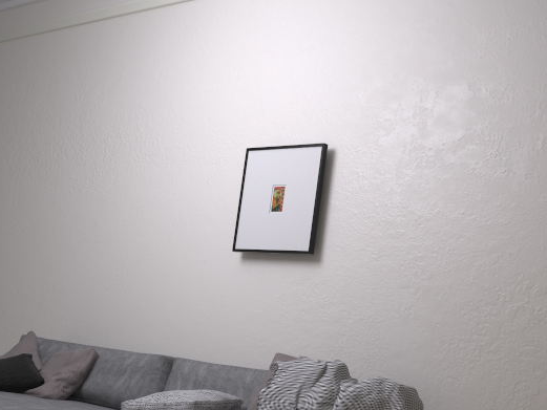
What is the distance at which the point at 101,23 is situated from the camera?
6588mm

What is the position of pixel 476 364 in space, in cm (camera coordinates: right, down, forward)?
(88, 70, 396)

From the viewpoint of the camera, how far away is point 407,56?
4605mm

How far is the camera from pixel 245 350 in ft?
16.4

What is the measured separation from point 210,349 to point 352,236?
3.69 feet

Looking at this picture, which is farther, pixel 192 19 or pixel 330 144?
pixel 192 19

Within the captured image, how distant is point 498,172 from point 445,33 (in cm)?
80

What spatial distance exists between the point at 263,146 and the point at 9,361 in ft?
6.00

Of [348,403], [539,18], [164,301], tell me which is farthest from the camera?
[164,301]

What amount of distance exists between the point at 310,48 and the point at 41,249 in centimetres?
255

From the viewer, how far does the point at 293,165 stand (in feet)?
16.1

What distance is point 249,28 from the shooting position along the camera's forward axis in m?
5.50

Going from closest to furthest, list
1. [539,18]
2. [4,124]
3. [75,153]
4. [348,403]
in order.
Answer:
[348,403] → [539,18] → [75,153] → [4,124]

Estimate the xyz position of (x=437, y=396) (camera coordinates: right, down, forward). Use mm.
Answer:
(729, 860, 4074)

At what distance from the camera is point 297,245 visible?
4783mm

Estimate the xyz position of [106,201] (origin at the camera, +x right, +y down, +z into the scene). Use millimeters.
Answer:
(-1050, -14, 6138)

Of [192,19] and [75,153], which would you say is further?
[75,153]

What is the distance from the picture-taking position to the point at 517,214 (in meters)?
3.97

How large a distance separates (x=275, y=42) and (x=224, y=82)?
0.43 meters

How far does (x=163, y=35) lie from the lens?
19.9 feet

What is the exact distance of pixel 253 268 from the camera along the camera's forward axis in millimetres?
5069

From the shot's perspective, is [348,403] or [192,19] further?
[192,19]

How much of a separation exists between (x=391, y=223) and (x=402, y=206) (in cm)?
10
